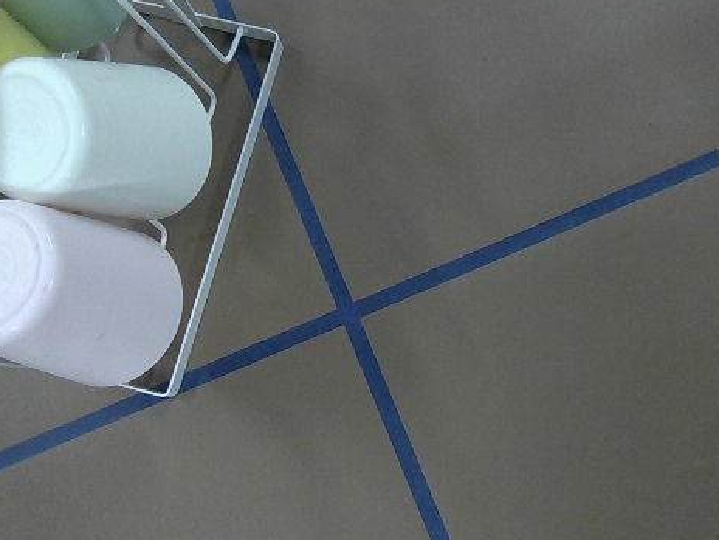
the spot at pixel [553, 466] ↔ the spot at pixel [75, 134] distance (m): 0.29
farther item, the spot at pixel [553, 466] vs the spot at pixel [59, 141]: spot at pixel [553, 466]
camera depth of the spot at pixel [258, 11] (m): 0.46
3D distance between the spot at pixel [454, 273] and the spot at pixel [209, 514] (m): 0.19
